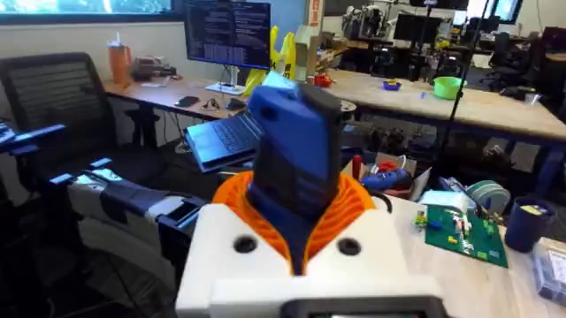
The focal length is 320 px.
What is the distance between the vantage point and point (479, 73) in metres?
6.661

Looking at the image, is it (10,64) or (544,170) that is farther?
(544,170)

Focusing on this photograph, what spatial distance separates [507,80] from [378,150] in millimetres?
4221

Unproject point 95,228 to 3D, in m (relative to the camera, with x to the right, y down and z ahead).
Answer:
(-0.284, 0.111, 0.481)

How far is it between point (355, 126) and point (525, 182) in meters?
1.301

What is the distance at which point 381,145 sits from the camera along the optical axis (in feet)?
9.470

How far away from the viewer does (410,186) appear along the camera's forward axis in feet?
3.541

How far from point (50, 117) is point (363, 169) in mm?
1675

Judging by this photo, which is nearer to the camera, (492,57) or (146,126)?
(146,126)

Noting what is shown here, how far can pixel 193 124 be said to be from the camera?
10.257 ft

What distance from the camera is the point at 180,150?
3048 millimetres

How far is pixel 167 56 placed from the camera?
271.7cm

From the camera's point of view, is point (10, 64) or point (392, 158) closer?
point (392, 158)

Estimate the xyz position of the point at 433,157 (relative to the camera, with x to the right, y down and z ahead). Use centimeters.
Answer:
(121.6, 2.9, 268.1)

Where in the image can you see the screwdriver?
(296, 151)

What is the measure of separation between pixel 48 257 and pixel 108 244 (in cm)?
166.7

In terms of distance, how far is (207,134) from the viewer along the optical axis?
3.873 feet

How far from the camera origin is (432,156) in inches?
107.08
